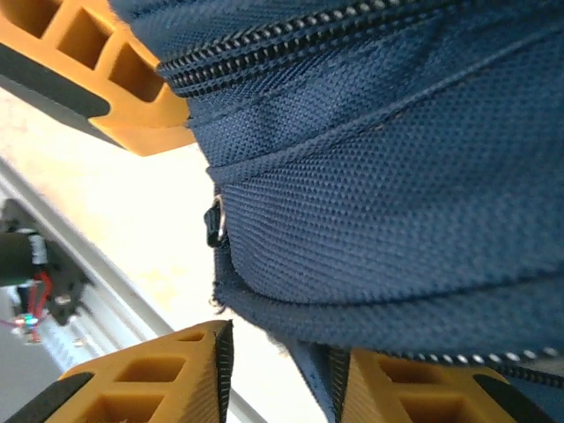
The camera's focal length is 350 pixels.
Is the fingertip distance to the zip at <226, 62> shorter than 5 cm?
Nope.
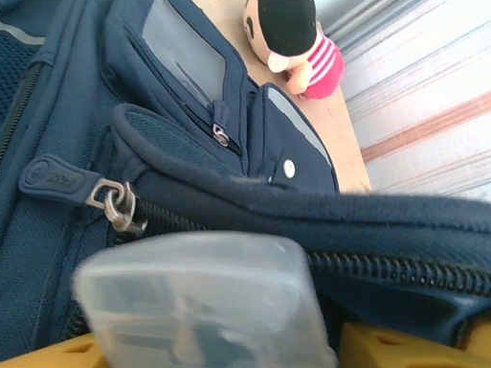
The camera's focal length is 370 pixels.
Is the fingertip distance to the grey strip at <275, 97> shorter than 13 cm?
Nope.
